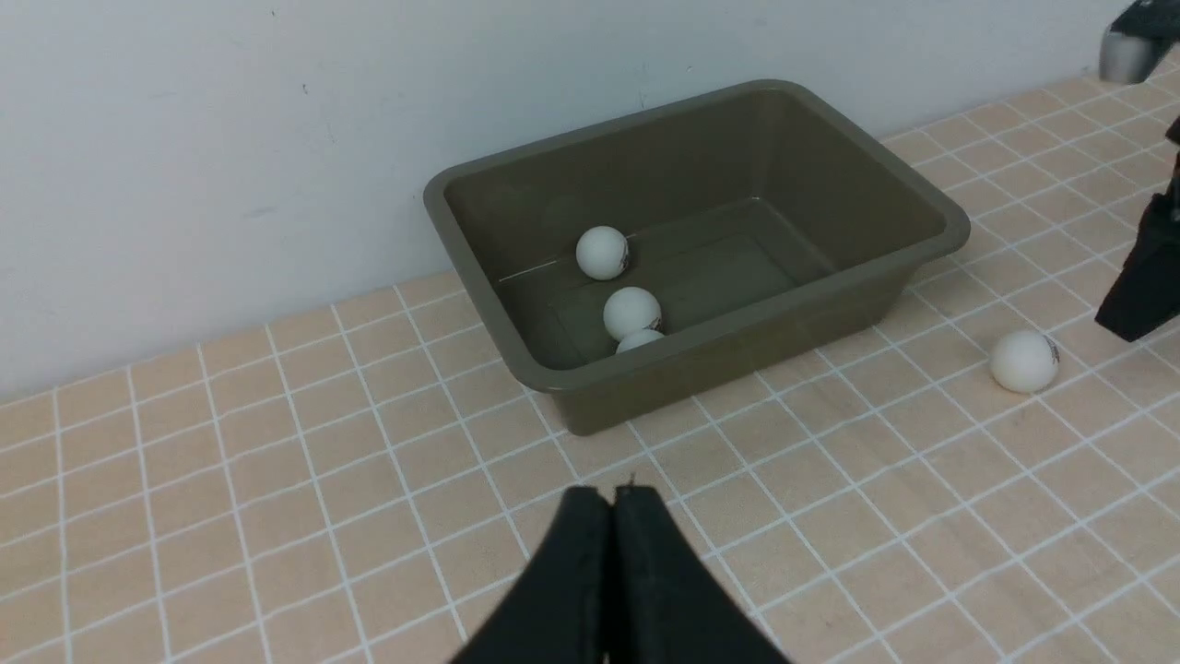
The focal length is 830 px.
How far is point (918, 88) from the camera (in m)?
0.737
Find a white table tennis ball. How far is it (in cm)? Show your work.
Location: (1026, 356)
Opposite edges: (1014, 391), (1034, 331)
Size in pixels = √((1034 - 1014)² + (391 - 331)²) = 63 px
Physical size ≈ 4.0 cm
Depth = focal length × physical size / size in pixels = 830 × 4.0 / 63 = 52.7 cm
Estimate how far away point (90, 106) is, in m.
0.475
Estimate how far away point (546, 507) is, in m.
0.494
